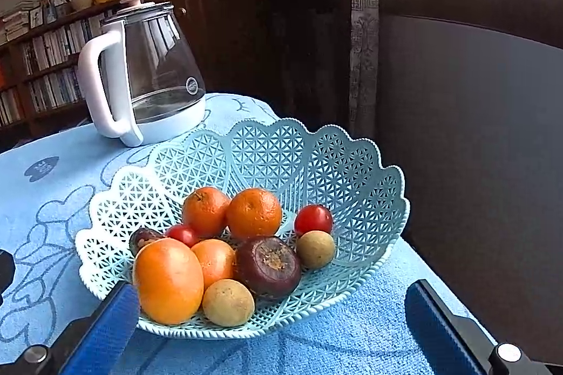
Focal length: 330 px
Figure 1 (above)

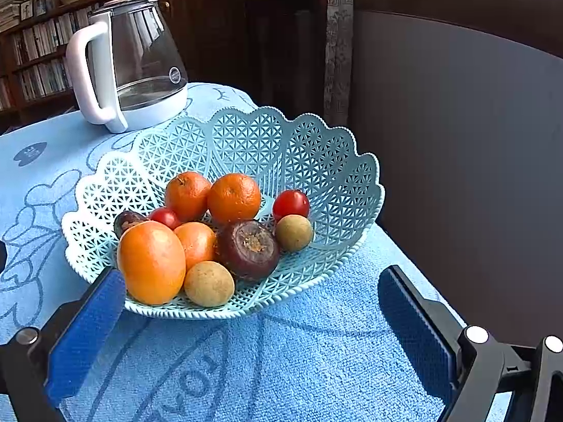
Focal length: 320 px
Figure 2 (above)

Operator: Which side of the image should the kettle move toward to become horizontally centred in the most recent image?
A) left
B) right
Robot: B
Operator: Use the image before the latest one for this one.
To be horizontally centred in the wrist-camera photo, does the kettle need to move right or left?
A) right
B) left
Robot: A
